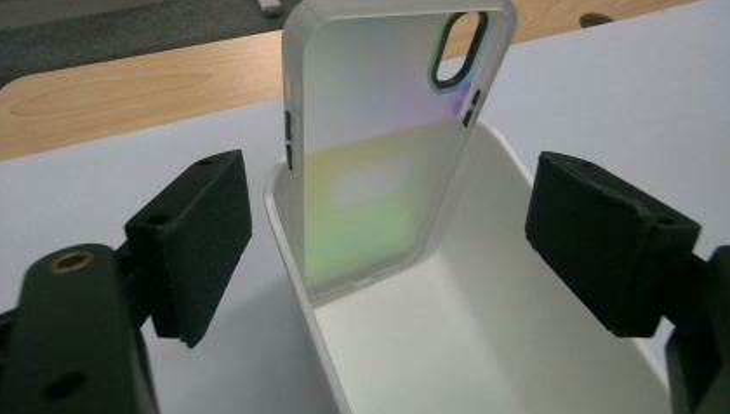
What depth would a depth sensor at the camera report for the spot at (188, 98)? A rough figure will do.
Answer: 288 mm
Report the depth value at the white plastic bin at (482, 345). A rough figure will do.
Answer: 198 mm
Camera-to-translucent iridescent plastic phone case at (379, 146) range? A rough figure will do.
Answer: 149 mm
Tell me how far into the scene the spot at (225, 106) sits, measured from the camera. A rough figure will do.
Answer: 289 mm
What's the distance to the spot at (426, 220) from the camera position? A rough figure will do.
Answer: 205 mm
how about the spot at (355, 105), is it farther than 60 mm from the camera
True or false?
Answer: true
